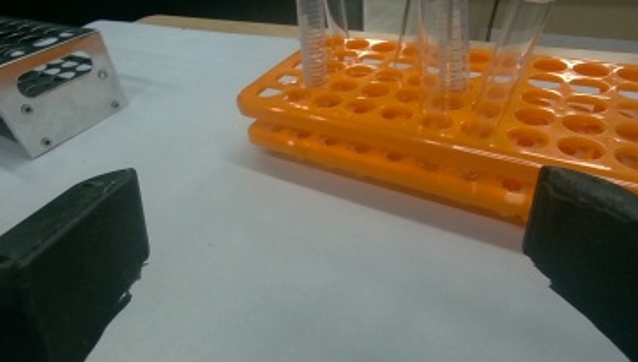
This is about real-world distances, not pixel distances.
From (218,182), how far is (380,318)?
0.481 ft

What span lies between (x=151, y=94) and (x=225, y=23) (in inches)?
11.60

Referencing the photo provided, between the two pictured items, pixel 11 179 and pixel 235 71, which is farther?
pixel 235 71

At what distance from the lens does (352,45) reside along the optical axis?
0.317 metres

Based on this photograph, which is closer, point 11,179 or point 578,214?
point 578,214

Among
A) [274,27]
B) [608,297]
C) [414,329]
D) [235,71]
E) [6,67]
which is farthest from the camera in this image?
[274,27]

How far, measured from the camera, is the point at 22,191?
0.274 m

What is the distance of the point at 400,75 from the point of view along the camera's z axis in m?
0.262

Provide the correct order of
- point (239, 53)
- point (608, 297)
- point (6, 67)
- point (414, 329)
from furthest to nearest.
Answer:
point (239, 53) > point (6, 67) > point (414, 329) > point (608, 297)

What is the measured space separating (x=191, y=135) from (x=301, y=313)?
19.6 cm

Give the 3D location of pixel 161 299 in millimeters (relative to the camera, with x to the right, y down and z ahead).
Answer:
(-80, 60, 192)

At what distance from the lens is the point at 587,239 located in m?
0.073

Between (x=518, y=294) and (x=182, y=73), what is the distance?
15.29 inches

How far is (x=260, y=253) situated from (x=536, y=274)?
0.457 feet

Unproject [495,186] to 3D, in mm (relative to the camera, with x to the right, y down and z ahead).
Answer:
(92, 3, 202)

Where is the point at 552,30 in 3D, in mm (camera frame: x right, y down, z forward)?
(814, -526, 1363)

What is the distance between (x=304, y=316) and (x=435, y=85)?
5.99 inches

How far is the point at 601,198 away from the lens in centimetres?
7.0

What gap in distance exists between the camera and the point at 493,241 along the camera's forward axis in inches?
8.07

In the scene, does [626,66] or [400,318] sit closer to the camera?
[400,318]

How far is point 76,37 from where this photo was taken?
0.316m

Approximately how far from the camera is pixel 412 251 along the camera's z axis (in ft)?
0.672

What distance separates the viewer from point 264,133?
26.5 cm
